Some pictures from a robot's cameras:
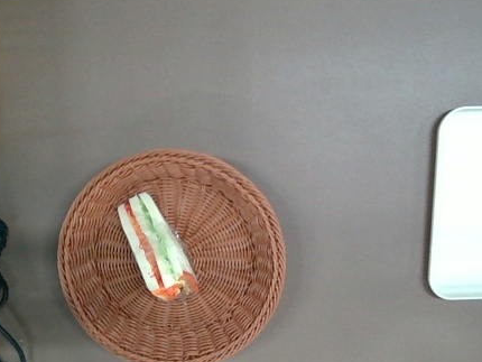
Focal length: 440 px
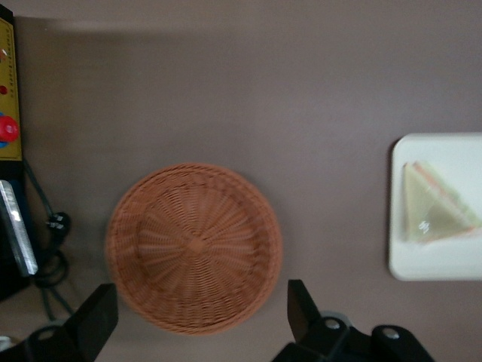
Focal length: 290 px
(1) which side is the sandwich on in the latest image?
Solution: right
